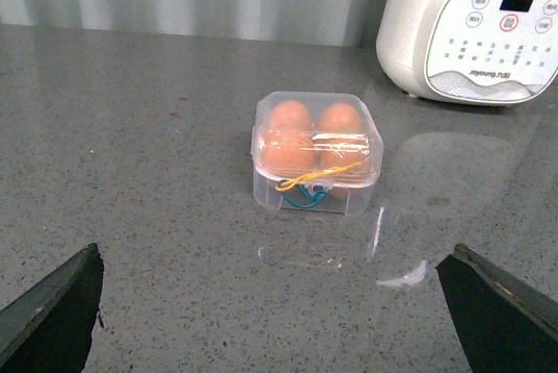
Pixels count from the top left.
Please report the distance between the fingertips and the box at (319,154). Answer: Around 0.215 metres.
